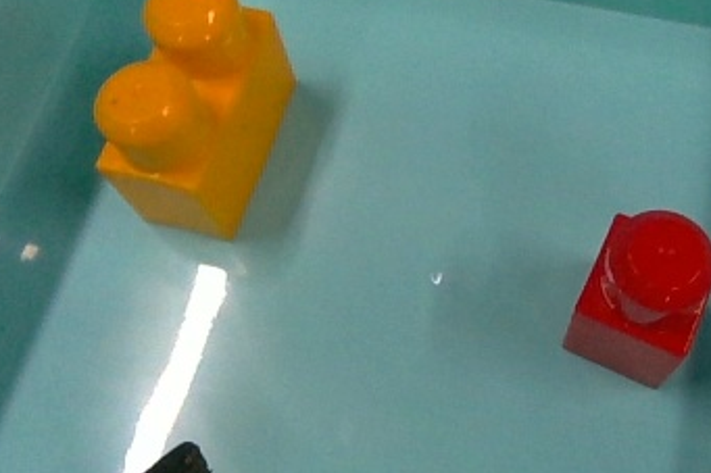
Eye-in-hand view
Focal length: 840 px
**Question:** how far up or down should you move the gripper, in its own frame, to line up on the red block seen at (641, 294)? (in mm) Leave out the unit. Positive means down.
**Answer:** 35

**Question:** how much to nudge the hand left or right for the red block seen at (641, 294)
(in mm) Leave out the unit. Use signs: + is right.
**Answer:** 28

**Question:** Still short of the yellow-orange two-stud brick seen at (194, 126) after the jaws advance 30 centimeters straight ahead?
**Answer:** no

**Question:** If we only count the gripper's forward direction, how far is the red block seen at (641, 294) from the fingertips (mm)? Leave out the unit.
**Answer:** 90

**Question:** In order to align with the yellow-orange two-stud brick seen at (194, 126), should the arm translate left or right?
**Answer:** left

